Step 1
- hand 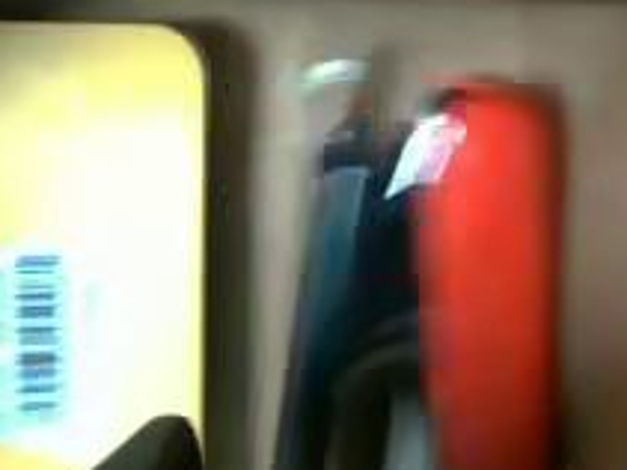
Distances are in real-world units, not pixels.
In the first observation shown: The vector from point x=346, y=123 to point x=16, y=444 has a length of 2in.
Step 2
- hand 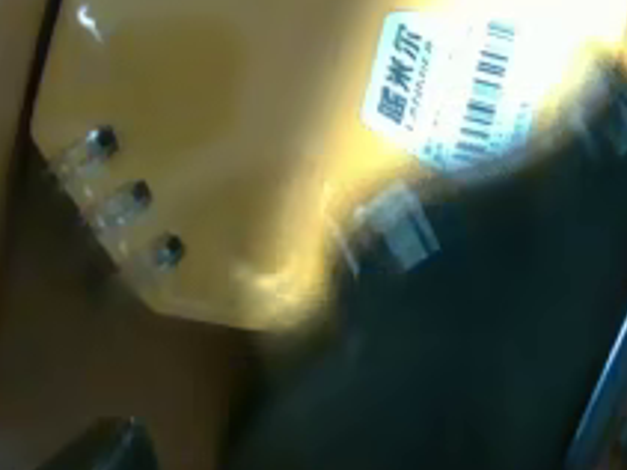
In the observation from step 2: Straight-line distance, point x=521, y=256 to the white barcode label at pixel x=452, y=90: 1in.
